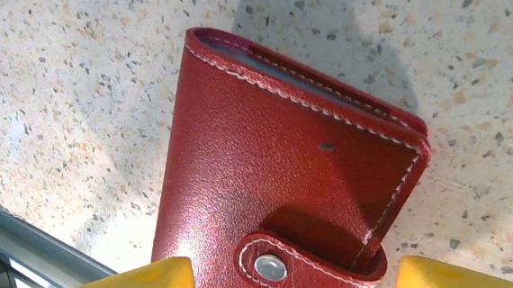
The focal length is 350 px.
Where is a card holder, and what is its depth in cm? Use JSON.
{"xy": [288, 195], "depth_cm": 9.6}
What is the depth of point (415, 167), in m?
0.08
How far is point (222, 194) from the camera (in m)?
0.10
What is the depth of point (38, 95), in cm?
16.7
